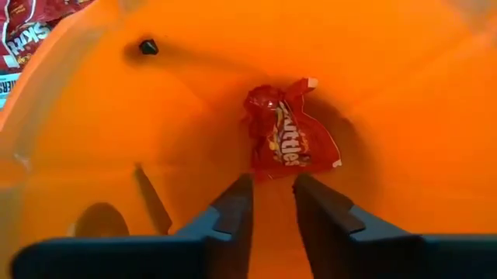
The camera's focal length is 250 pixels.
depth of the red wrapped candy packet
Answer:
17.3 cm
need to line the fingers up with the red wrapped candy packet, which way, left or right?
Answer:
right
